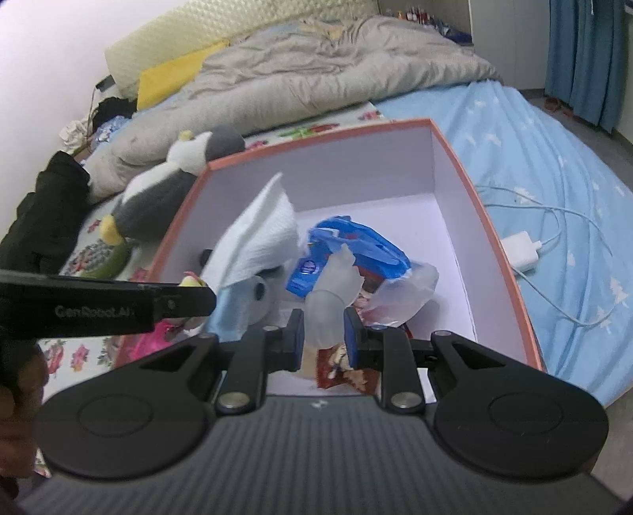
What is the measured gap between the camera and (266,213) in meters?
0.298

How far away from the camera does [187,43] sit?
1397mm

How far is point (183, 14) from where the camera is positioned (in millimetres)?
1262

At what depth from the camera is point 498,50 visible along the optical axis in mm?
1292

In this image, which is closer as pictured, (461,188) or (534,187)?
(461,188)

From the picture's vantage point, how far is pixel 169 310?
124mm

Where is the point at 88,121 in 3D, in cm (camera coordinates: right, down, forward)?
(-156.4, -82.4, 137.4)

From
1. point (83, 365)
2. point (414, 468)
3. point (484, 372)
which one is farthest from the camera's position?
point (83, 365)

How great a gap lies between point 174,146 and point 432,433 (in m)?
0.576

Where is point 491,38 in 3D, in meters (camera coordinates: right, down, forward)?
(1.036, -1.251, 1.233)

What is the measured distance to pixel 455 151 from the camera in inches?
17.65

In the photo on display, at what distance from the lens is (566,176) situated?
1.131 ft

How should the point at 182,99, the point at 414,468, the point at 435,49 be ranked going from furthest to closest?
the point at 182,99 > the point at 435,49 > the point at 414,468

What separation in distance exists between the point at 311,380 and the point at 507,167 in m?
0.423

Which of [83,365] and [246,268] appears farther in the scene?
[83,365]

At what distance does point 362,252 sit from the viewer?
0.787 feet

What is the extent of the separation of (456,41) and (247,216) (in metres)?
1.730

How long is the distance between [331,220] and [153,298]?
20.1cm

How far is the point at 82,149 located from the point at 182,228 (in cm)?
187.0

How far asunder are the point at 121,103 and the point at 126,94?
0.114 meters

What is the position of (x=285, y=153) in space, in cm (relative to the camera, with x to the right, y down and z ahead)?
(-4.7, -11.6, 36.2)

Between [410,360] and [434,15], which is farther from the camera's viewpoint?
[434,15]

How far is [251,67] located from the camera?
82.7cm
